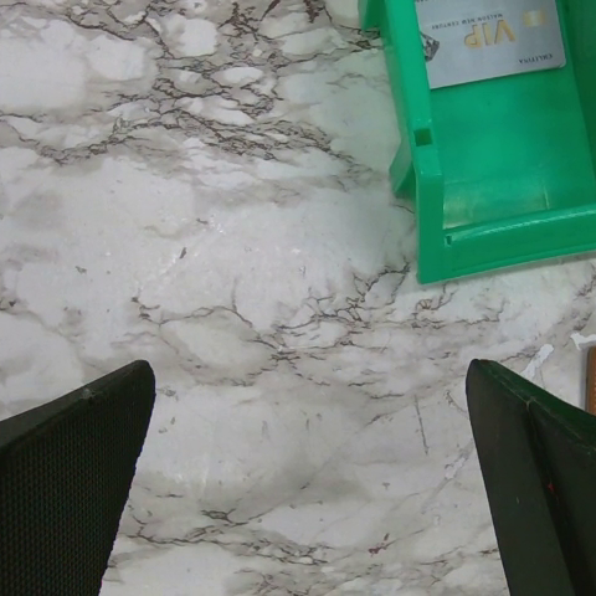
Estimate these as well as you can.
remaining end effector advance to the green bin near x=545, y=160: 16 centimeters
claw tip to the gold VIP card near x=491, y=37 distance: 23 centimeters
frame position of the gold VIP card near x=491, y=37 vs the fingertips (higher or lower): higher
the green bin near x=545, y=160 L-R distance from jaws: 12 centimeters right
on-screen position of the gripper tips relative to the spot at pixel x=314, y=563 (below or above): above
